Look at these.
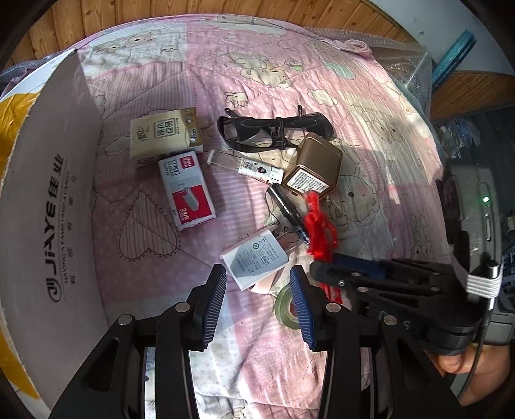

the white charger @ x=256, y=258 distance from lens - 147 mm
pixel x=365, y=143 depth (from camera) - 279 mm
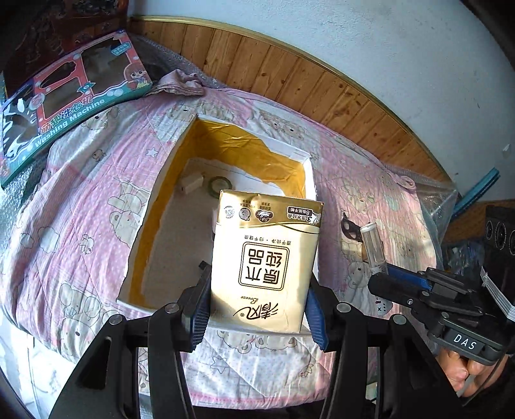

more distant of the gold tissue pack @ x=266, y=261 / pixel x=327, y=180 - Pixel x=327, y=180
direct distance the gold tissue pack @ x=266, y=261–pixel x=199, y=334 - 47 mm
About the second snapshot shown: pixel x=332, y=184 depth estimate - 524 mm
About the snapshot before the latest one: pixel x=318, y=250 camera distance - 182 mm
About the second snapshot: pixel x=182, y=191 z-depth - 347 mm
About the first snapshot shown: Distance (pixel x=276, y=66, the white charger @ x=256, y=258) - 332 mm
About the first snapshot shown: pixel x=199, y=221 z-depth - 165 mm
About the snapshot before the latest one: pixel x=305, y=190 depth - 202 mm
